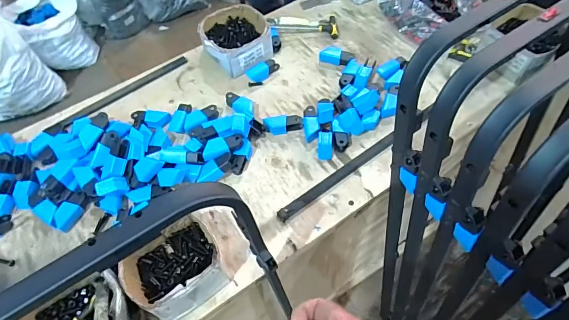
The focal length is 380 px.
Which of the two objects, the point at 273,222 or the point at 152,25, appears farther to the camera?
the point at 152,25

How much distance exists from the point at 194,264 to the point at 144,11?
2.158m

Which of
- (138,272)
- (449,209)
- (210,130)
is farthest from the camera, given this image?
(210,130)

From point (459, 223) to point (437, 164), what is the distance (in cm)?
9.8

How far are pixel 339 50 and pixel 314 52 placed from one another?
72 millimetres

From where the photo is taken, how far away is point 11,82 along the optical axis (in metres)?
1.725

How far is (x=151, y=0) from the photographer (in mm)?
2310

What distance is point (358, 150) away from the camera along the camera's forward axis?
2.625 feet

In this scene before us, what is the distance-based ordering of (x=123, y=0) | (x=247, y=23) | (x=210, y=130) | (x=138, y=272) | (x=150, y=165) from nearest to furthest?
(x=138, y=272) → (x=150, y=165) → (x=210, y=130) → (x=247, y=23) → (x=123, y=0)

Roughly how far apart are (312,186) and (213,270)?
0.262 m

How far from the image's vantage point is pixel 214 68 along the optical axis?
97.9 cm

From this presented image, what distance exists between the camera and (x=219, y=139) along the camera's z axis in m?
0.777

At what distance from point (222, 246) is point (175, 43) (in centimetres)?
196.8

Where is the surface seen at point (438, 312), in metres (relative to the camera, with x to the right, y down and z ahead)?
(0.360, 0.356, 0.876)

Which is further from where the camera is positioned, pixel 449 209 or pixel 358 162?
pixel 358 162

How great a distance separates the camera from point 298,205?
72.2cm

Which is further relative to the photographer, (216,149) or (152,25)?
(152,25)

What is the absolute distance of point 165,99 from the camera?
0.912 metres

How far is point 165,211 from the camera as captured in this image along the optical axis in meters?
0.404

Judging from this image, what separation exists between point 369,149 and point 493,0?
0.342m

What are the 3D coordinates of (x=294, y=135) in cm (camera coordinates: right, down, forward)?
(2.3, -5.4, 83.3)

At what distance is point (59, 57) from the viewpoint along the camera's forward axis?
2034 mm

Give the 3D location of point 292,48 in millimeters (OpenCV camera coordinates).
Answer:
(22, -296, 1001)
